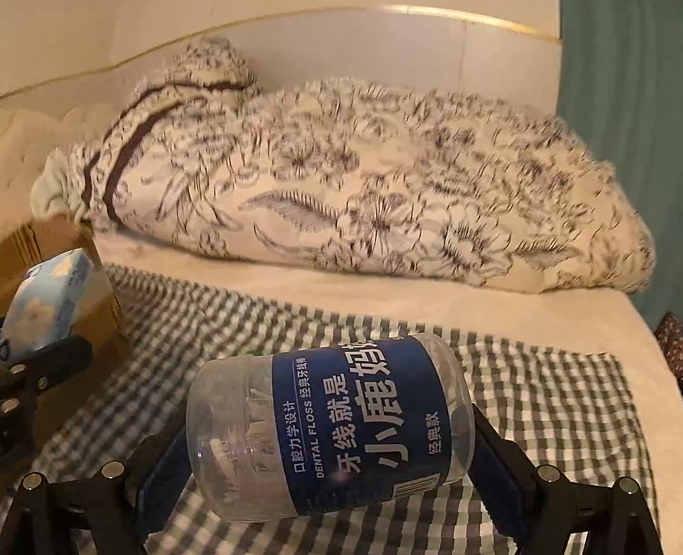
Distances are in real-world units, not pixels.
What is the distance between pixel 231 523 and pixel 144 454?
15.1cm

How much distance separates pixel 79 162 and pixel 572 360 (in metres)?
0.90

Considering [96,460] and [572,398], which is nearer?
[96,460]

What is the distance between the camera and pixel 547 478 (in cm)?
6.2

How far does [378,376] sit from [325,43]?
1203mm

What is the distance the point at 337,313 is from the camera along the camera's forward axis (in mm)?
363

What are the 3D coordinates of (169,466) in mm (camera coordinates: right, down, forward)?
(-50, 54, 73)

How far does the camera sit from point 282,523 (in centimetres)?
17.0

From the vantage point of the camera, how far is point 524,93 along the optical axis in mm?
811

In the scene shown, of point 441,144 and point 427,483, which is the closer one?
point 427,483

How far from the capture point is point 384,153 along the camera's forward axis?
452 mm

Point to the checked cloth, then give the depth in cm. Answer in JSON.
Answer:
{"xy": [542, 381], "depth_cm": 26.1}

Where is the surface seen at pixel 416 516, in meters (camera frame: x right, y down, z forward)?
(0.054, 0.163, 0.175)

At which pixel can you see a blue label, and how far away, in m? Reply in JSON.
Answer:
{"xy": [332, 429], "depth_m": 0.083}

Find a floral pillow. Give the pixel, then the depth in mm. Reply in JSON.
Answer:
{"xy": [359, 187], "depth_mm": 417}

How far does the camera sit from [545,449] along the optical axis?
19.7cm

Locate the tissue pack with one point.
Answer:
[49, 303]

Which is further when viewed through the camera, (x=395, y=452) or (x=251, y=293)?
(x=251, y=293)

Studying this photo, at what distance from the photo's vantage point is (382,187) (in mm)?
419

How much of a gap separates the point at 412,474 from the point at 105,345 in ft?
1.01

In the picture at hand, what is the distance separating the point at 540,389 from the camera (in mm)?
252
